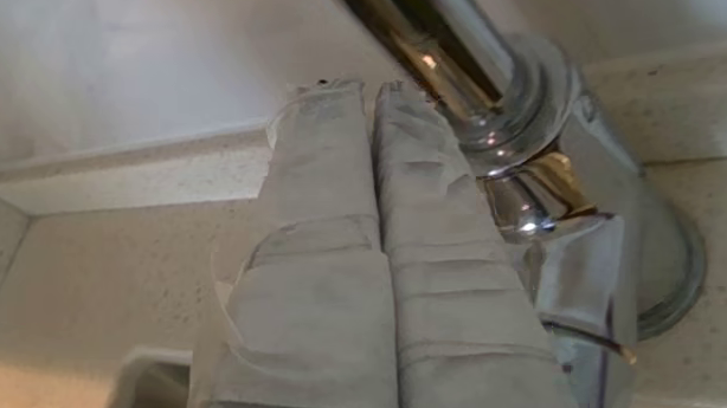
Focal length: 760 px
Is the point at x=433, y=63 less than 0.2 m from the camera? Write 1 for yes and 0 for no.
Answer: 1
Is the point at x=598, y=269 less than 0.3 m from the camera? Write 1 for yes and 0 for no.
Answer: 1
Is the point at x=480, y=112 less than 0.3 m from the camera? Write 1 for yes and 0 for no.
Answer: 1
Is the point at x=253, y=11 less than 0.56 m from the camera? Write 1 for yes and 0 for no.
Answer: 1
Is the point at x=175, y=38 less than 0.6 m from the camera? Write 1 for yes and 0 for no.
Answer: 1
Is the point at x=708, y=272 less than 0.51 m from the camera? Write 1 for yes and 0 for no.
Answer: 1
